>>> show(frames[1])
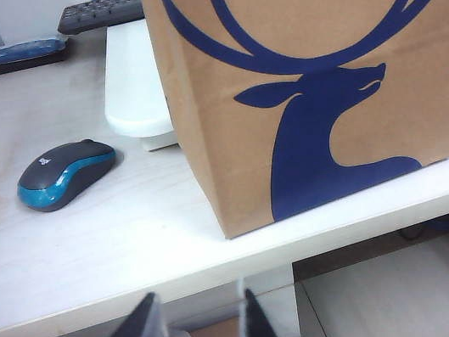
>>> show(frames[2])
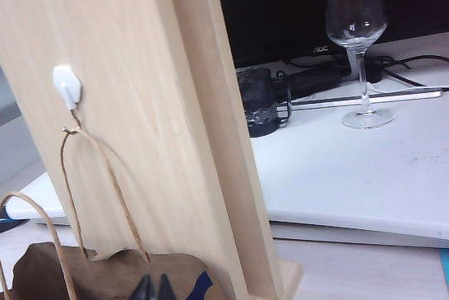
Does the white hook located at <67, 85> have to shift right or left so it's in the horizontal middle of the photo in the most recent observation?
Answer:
right
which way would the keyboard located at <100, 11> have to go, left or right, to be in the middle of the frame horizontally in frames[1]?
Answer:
right
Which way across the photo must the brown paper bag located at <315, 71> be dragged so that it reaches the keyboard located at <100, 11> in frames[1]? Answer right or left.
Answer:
left
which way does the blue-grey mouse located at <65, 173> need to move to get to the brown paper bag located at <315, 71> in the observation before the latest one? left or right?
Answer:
right
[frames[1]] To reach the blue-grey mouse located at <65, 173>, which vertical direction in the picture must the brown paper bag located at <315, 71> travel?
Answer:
down
